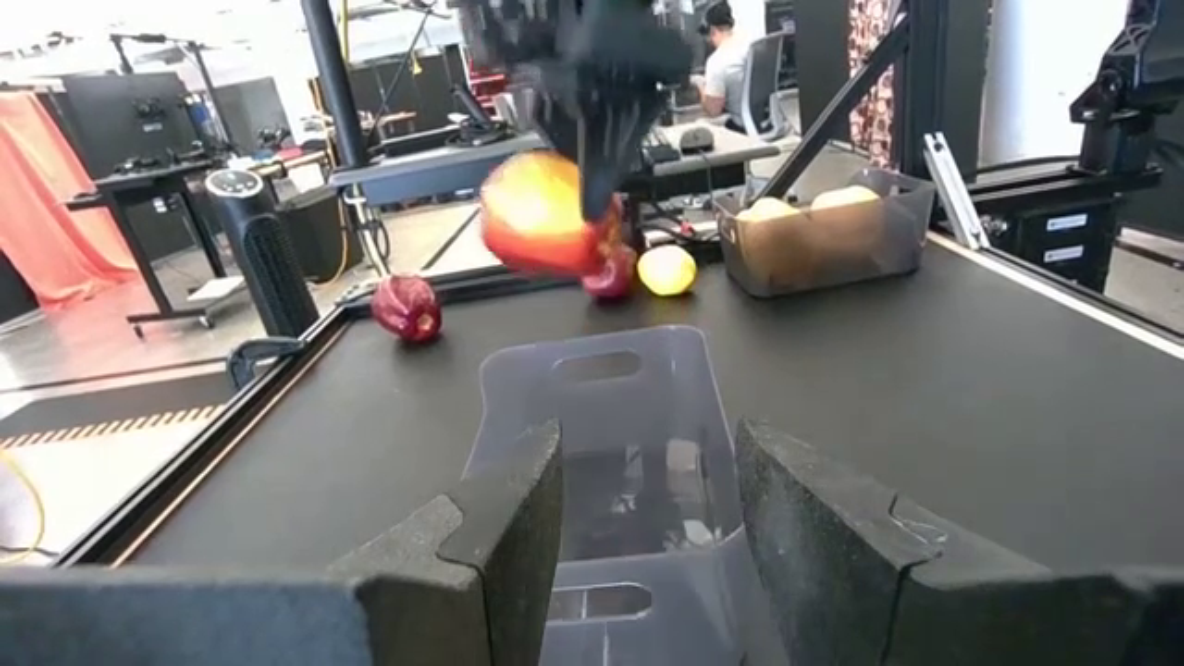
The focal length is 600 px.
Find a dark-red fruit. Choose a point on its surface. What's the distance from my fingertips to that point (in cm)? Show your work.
Where the fingertips would meet: pixel (652, 443), depth ≈ 11.0 cm
Dark-red fruit: pixel (404, 306), depth ≈ 65.7 cm
Forward = object depth − fingertip depth = 65.7 − 11.0 = 54.7 cm
Right of the fingertips ≈ -22.2 cm
Down from the fingertips ≈ -5.5 cm
Distance = √(forward² + right² + down²) = √(54.7² + (-22.2)² + (-5.5)²) = 59.3 cm
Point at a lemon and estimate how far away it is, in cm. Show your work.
Location: (668, 269)
Opposite edges: (637, 270), (696, 270)
Apparent span = 696 − 637 = 59 px
Actual span ≈ 6.5 cm
Depth = focal length × actual span ÷ apparent span = 600 × 6.5 ÷ 59 = 66.1 cm
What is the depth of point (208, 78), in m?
3.410
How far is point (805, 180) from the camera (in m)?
0.745
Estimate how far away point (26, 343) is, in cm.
385.4
